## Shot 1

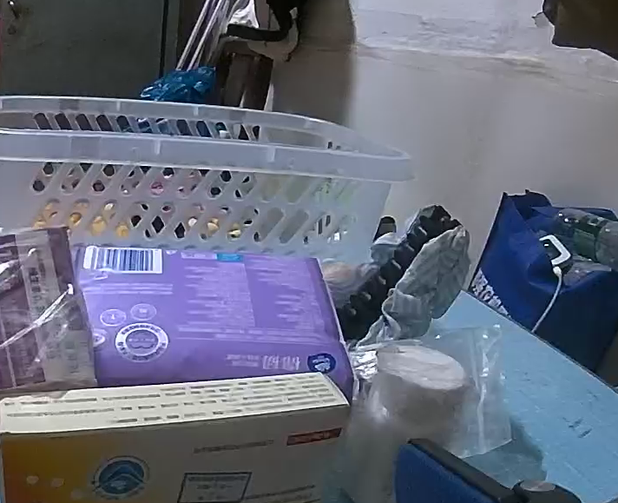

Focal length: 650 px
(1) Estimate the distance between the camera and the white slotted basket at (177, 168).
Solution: 34.1 cm
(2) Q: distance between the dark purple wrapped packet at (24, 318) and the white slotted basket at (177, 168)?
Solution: 15.6 cm
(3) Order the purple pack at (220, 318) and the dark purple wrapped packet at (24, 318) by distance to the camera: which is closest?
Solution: the dark purple wrapped packet
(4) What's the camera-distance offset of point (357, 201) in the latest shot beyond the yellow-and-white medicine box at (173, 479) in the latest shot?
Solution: 19.2 cm
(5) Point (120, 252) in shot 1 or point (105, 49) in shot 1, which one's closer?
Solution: point (120, 252) in shot 1
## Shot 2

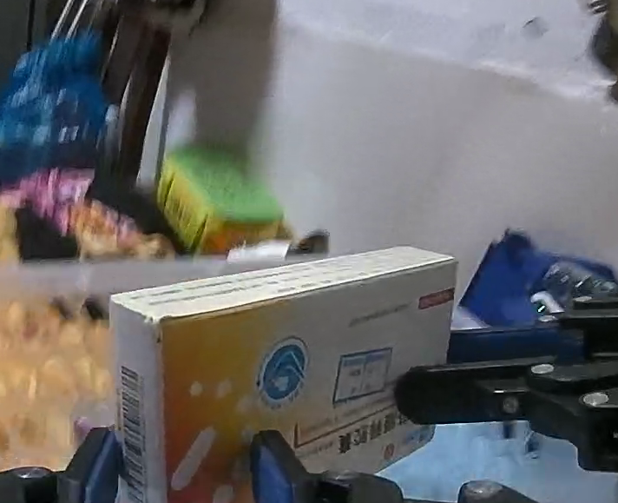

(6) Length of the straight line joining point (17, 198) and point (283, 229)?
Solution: 51.0 cm
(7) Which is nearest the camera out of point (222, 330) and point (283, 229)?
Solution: point (222, 330)
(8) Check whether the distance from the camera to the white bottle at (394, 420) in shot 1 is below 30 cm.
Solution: yes
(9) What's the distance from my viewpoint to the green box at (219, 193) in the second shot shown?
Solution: 120.2 cm
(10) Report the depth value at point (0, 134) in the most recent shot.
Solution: 131.7 cm
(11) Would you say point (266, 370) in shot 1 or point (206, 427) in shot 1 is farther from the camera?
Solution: point (266, 370) in shot 1
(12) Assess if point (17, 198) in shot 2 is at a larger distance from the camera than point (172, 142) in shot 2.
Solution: no
